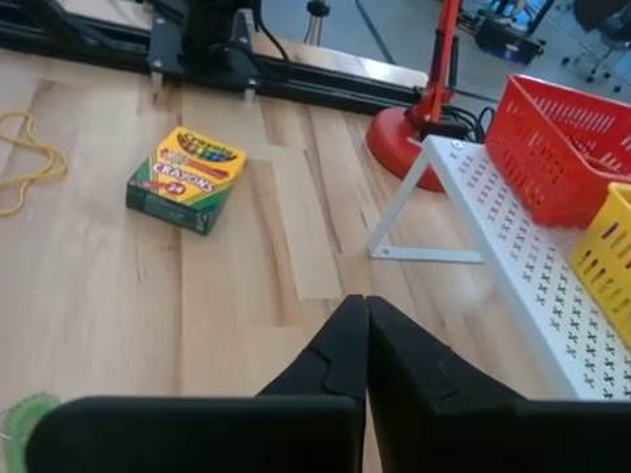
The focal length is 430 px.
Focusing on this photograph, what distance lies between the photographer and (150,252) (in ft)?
1.129

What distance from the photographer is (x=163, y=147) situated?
39.0cm

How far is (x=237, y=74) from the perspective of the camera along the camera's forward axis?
1.702ft

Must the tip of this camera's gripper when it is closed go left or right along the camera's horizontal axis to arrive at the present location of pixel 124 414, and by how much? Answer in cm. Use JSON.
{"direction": "left", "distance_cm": 3.0}

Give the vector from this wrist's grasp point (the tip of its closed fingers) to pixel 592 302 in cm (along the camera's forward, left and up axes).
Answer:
(14.2, -15.4, -2.1)

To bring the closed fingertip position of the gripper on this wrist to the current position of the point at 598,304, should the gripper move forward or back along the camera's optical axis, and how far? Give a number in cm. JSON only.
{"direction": "forward", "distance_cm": 14.1}

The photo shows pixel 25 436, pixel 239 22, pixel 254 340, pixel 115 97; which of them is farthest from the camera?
pixel 239 22

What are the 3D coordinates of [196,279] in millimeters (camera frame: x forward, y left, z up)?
(341, 94, -34)

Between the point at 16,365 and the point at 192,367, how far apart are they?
0.337 ft

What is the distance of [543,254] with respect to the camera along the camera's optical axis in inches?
10.58

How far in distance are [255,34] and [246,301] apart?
0.462 m

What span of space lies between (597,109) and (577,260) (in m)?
0.165

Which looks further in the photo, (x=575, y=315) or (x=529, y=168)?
(x=529, y=168)

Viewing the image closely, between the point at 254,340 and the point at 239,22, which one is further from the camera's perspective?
the point at 239,22

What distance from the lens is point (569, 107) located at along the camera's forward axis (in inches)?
13.36

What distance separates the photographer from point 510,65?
3797 mm

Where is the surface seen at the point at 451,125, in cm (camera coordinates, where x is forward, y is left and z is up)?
(55.1, -17.8, 14.5)

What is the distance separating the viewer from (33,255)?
1.025ft

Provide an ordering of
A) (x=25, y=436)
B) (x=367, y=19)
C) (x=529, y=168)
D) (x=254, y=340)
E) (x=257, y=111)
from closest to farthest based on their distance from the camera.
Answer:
1. (x=25, y=436)
2. (x=529, y=168)
3. (x=254, y=340)
4. (x=257, y=111)
5. (x=367, y=19)

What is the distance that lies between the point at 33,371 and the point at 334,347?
0.866ft

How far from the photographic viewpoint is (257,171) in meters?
0.452

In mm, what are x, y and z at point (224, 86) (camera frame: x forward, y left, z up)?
(515, 109, 180)

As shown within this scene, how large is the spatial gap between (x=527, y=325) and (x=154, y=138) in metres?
0.379

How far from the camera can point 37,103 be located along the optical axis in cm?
41.8

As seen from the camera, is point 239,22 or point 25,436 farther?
point 239,22

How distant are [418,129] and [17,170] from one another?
1.421 ft

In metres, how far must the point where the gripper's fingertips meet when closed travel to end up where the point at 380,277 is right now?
0.301
